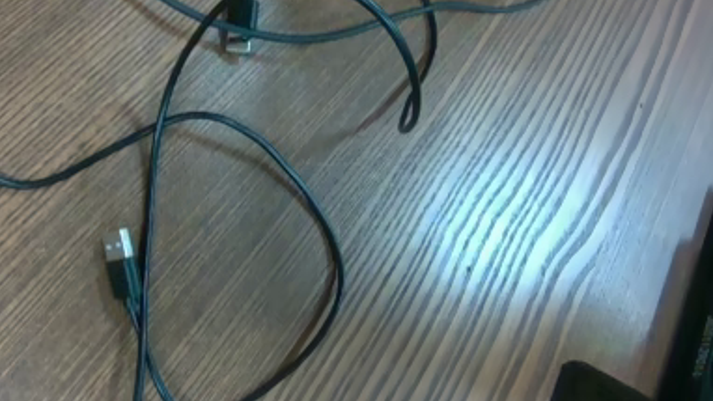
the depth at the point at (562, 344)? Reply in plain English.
Maybe 37.8 centimetres.
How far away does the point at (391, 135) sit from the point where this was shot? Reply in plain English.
Looks like 34.0 centimetres.
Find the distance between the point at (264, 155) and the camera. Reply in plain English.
Roughly 29.6 centimetres.
